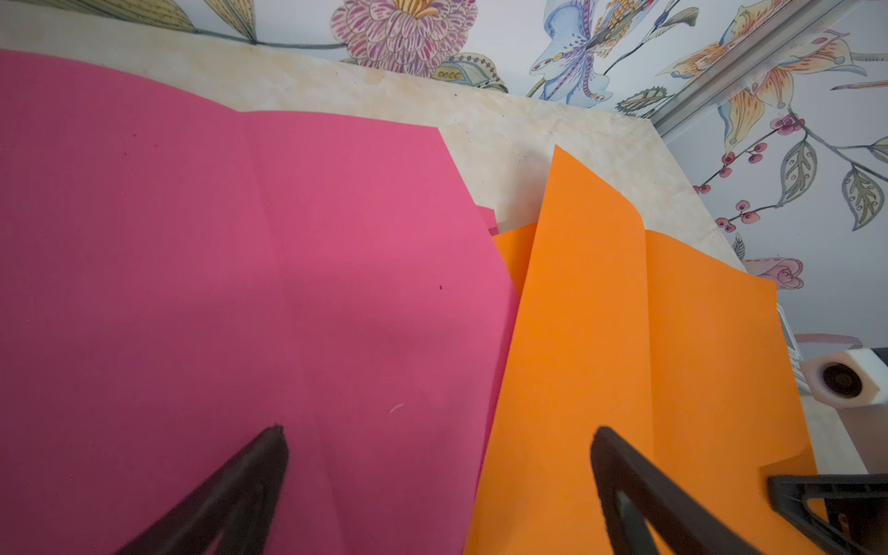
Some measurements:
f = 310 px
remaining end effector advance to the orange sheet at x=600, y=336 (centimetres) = 7
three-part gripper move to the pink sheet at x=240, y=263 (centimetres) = 7 to the left, 4 up, 4 forward
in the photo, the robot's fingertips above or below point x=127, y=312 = below
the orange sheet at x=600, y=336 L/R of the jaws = right
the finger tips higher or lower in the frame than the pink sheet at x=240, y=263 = lower
